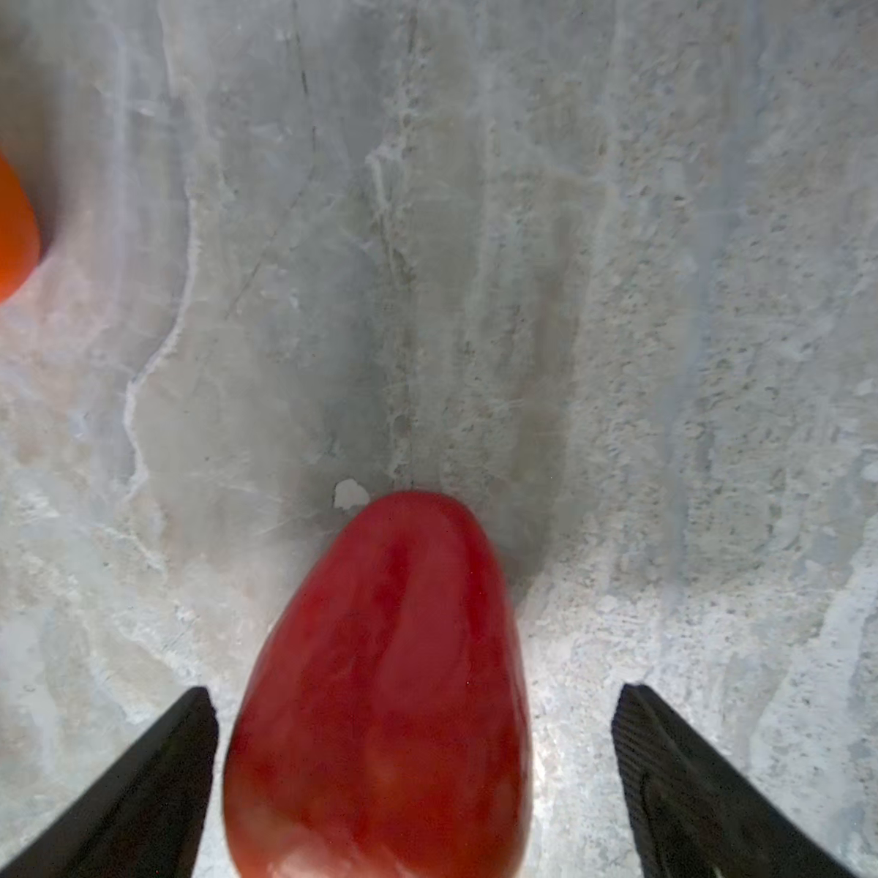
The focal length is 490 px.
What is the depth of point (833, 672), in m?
0.112
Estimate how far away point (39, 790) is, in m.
0.140
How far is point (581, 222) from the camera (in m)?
0.110
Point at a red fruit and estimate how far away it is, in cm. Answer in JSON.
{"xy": [377, 770], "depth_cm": 7.8}
